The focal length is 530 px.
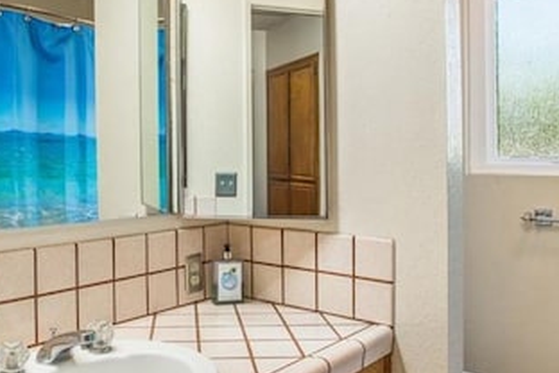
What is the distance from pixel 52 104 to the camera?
1180 mm

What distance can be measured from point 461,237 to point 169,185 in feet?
2.56

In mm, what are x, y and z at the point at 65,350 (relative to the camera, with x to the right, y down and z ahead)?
(-432, 329, 1021)

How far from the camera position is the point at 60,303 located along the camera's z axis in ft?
3.85

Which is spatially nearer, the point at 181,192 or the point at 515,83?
the point at 181,192

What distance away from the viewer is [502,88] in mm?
2406

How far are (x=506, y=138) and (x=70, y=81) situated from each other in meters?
1.87

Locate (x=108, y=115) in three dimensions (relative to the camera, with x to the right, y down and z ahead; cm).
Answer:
(-45, -18, 132)

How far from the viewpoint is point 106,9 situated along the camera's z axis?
4.33ft

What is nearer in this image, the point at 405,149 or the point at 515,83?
the point at 405,149

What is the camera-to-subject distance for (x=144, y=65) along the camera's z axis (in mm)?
1436

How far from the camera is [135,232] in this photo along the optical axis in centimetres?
139

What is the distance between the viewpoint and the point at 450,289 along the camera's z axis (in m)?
1.33

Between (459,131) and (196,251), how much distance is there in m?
0.78

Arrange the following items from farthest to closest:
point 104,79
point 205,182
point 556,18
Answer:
point 556,18 → point 205,182 → point 104,79

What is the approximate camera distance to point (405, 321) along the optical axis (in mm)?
1369

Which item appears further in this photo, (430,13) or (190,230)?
(190,230)

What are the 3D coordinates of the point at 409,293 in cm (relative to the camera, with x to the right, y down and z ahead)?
(31, 26, 136)

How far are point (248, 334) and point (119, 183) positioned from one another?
0.50 m

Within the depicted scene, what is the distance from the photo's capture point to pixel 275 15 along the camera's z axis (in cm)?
149

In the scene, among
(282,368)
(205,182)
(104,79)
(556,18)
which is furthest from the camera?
(556,18)

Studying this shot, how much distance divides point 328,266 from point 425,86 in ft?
1.72

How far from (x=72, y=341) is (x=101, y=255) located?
278 millimetres
